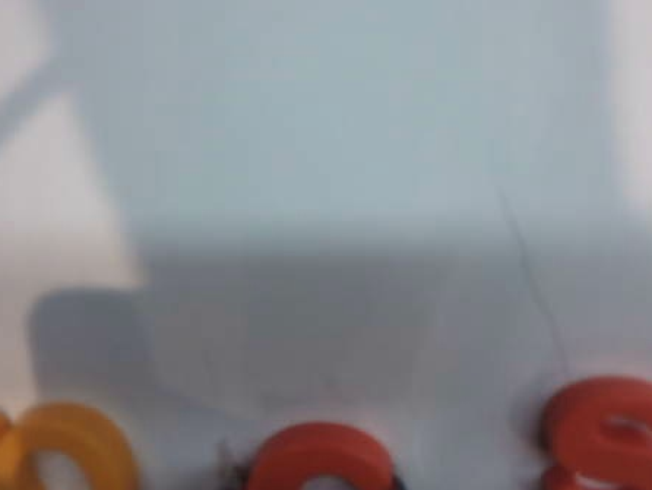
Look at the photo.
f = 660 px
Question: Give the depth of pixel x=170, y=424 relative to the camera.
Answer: 103 millimetres

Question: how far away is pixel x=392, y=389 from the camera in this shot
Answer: 98 millimetres

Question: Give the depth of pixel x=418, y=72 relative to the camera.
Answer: 83 millimetres

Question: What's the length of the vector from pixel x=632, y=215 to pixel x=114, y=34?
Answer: 71 millimetres

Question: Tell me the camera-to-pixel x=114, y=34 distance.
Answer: 85 millimetres

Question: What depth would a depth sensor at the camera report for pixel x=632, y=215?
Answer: 87 millimetres

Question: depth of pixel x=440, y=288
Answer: 92 millimetres

